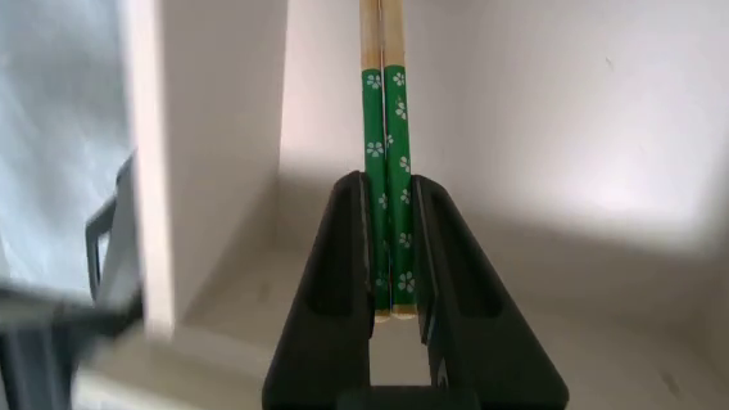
closer one? point 185,108 / point 336,31

point 185,108

Give the depth of point 470,198 relative to the camera. In centimetres, please.

30.2 centimetres

What's the camera depth reading for point 249,409 in centimetres?

21.0 centimetres

What is the true 3D distance from point 249,409 to point 470,198 in centimetres?

19.4 centimetres

What distance separates point 593,355 from the camera in centimetres?

27.3 centimetres

Can you tell how far point 190,59 is from the camera in centimetres?

18.7 centimetres

Along the viewing direction, how far away is point 655,21 in centimetres?

23.9 centimetres

Please give distance of point 185,108 from point 593,355. In centimetres, please.

28.3 centimetres

